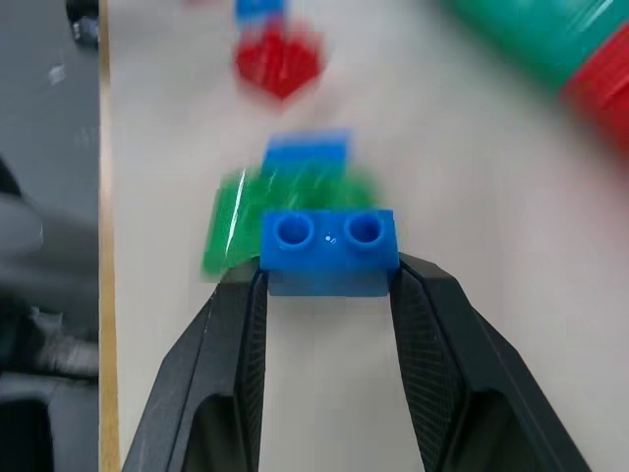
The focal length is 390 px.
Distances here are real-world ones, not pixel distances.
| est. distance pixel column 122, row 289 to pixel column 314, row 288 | 9 centimeters |
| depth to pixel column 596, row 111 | 14 centimeters |
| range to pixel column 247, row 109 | 20 centimeters |
